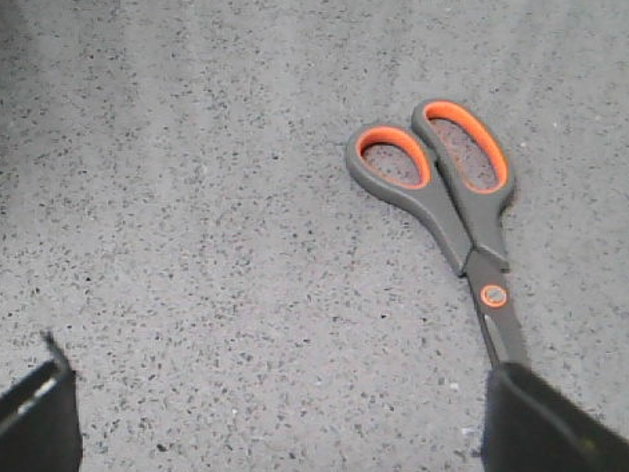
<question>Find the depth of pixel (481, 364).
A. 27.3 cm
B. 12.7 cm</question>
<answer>A.</answer>
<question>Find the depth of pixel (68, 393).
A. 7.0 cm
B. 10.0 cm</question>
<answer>B.</answer>
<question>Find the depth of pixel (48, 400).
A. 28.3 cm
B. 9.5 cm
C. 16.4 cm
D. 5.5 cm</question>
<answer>B.</answer>
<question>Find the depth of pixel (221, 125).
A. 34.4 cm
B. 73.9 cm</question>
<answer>A.</answer>
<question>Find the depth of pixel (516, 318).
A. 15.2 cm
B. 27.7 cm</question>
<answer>B.</answer>
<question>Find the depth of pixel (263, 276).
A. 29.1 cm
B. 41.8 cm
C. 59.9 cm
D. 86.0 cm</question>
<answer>A.</answer>
